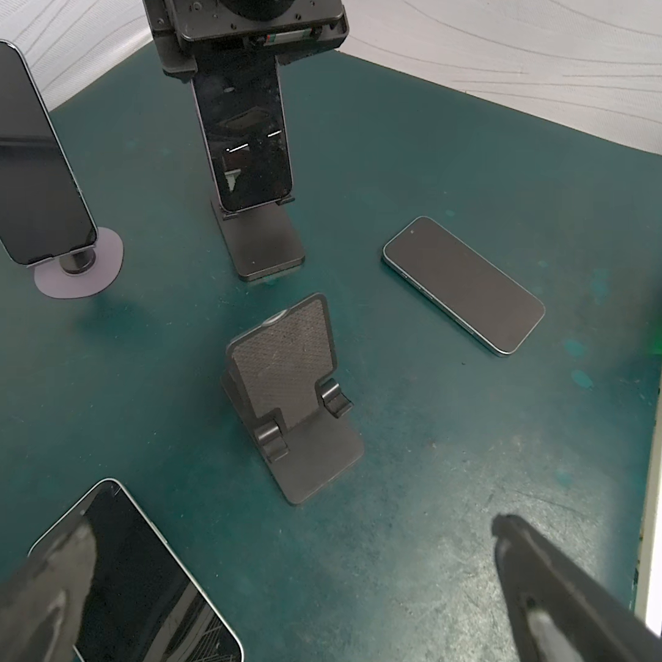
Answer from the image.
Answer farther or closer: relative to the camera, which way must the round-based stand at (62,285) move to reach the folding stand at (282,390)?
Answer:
Closer
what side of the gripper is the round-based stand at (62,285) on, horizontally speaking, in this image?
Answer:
Left
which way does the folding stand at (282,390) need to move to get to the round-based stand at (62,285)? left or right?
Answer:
Left
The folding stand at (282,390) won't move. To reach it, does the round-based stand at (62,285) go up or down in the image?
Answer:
Down
